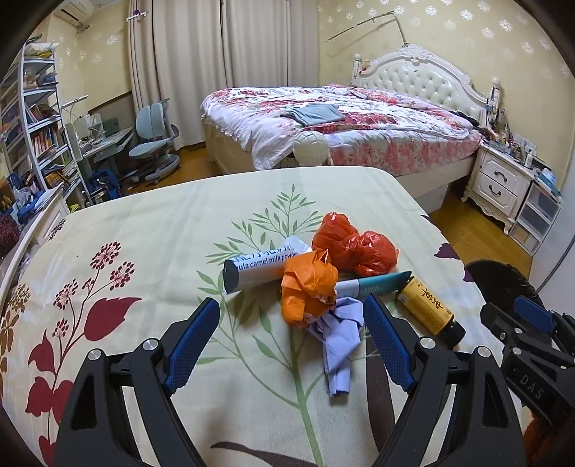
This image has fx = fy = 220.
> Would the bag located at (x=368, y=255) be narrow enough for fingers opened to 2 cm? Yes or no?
no
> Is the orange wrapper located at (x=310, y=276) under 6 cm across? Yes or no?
yes
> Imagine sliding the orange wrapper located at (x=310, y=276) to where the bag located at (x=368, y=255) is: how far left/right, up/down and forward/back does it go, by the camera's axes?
right 5.3 cm, up 0.9 cm and forward 4.6 cm
